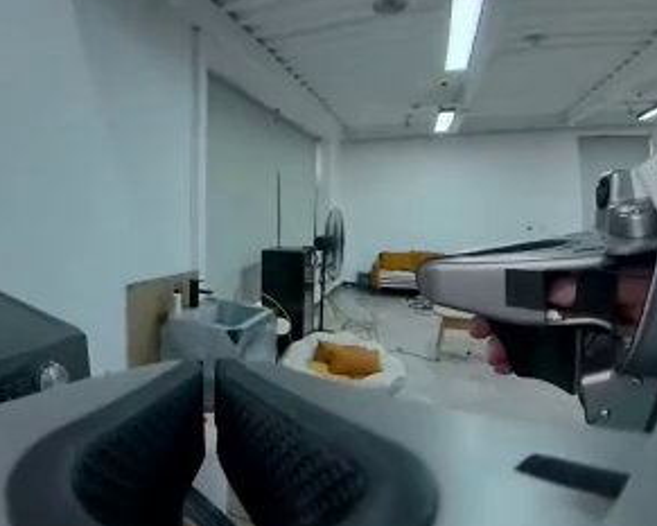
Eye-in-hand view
The spot at pixel 416,366 is how far from the camera? Answer in meters. Digits only.
3.36
How far is the spot at pixel 427,285 to the spot at pixel 165,73? Answer in meters. Digits only.
2.17
3 meters: is the spot at pixel 380,256 farther than that from the camera? Answer yes or no.
yes
I want to know how far the spot at pixel 242,314 is from the camera. Answer in meters. Digits only.
2.11
checking depth order, the spot at pixel 165,73 or the spot at pixel 265,208 nearer the camera?
spot at pixel 165,73
